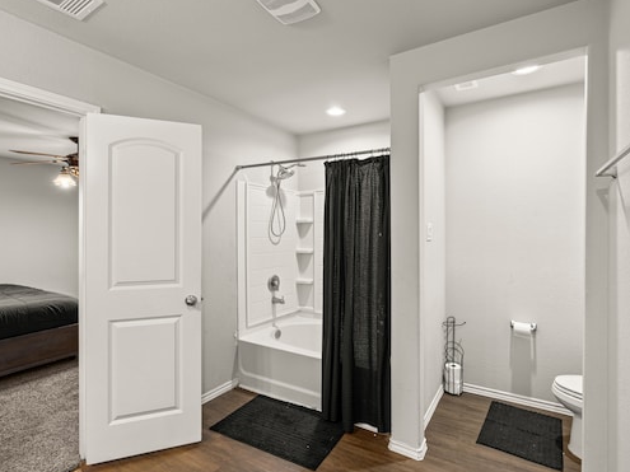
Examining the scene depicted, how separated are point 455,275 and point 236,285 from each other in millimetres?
2002

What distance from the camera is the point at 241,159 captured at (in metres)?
3.32

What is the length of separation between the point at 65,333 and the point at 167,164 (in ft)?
9.69

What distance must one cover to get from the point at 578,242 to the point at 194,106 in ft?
10.5

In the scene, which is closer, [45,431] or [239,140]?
[45,431]

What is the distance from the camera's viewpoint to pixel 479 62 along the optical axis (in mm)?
1974

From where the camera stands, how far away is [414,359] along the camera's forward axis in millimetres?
2194

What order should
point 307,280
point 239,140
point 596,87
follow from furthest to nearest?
point 307,280, point 239,140, point 596,87

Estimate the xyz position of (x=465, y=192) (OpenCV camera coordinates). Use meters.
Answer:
(1.34, -0.39, 3.13)

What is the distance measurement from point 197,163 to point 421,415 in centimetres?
218

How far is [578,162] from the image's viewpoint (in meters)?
2.66

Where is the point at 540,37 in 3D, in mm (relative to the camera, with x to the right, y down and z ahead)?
(1187, -1049, 1814)

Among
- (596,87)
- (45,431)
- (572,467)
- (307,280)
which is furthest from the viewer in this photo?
(307,280)

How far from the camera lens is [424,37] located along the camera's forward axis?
2.03m

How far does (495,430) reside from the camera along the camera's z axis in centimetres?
249

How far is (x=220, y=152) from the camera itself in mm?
3082

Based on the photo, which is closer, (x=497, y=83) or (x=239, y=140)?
(x=497, y=83)

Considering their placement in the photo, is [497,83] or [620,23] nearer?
[620,23]

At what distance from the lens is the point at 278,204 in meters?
3.73

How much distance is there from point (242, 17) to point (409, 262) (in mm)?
1693

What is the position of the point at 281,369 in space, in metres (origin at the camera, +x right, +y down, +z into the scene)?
(-0.28, 1.11, 2.98)

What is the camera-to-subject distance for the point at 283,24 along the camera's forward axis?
1.89 meters

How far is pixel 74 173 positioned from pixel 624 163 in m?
4.92
